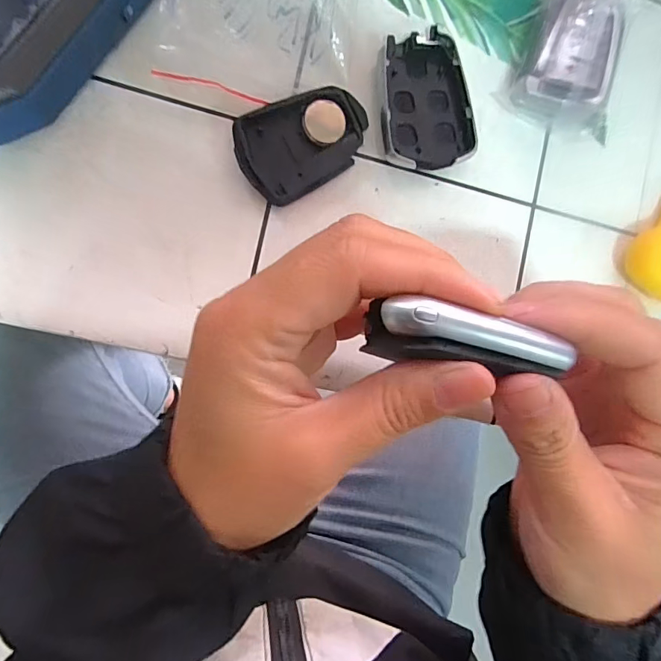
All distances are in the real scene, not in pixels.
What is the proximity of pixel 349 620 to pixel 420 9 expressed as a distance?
286mm

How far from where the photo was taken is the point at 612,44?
205mm

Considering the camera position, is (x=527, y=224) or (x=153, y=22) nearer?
(x=153, y=22)

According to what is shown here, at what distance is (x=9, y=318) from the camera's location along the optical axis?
0.565ft

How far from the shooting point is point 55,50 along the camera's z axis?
15.5 cm

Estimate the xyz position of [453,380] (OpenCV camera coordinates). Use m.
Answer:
(0.031, 0.013, 0.111)

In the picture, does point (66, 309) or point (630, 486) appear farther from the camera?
point (66, 309)

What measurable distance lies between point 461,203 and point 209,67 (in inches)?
4.82

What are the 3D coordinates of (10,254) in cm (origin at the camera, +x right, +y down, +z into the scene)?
(-12.4, -3.0, 17.2)

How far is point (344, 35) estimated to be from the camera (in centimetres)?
18.7

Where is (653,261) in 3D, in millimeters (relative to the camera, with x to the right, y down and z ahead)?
(150, -32, 205)

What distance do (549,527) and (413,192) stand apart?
0.143 m

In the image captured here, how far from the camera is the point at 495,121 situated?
208 millimetres

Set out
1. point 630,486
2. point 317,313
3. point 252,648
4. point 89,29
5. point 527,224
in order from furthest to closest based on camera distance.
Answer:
point 527,224
point 252,648
point 89,29
point 630,486
point 317,313

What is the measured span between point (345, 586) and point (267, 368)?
9.40 inches

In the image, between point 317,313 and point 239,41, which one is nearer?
point 317,313

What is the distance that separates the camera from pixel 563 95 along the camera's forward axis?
0.198m

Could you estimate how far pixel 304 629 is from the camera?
0.203m

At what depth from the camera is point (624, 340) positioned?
117 mm

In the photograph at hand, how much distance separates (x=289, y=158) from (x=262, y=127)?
16 mm

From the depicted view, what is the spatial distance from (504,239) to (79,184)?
0.607 ft

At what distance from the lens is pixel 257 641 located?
0.632ft

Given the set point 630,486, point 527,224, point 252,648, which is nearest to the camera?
point 630,486
